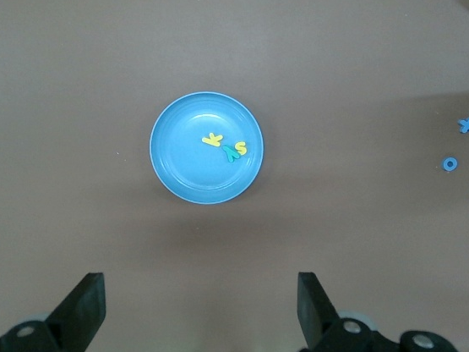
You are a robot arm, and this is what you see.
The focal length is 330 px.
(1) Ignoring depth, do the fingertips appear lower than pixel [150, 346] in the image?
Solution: No.
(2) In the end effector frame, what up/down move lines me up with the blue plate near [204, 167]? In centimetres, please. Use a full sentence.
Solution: For the arm to point straight at the blue plate near [204, 167], its up/down shift in the gripper's own frame is 0.5 centimeters up.
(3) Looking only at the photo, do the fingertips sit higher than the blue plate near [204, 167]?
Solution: No.
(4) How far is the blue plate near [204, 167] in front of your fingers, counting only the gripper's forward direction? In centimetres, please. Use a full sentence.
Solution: Along where the gripper points, the separation between its tips and the blue plate near [204, 167] is 42.7 centimeters.
